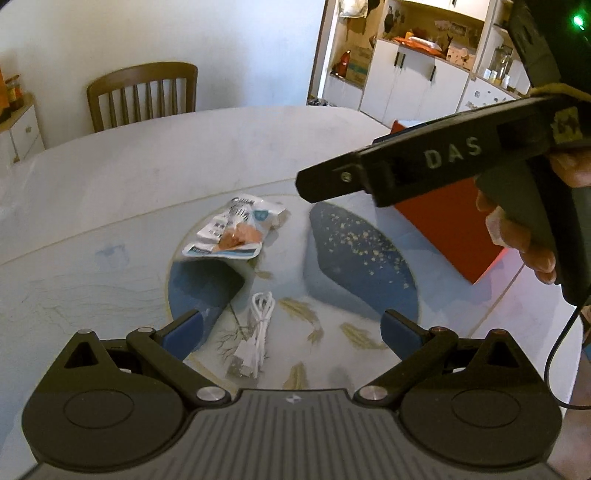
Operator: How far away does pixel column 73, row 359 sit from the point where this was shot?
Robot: About 6.2cm.
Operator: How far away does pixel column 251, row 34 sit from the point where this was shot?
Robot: About 92.7cm.
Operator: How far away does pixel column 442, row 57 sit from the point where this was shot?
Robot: About 163.9cm.
